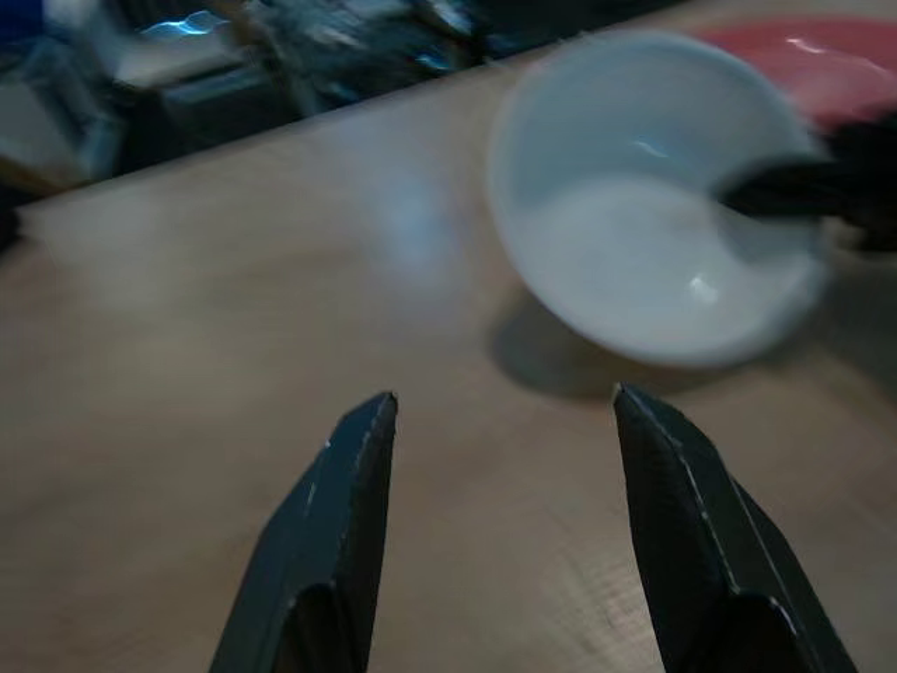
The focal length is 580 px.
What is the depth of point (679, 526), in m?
0.07
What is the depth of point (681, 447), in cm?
8.0
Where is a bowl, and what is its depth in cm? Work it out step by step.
Location: (645, 268)
Endpoints: (658, 31), (658, 363)
Apparent span = 363 - 31 = 332 px
True span: about 14.1 cm
Depth = focal length * true span / apparent span = 580 * 14.1 / 332 = 24.6 cm
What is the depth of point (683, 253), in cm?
25.5
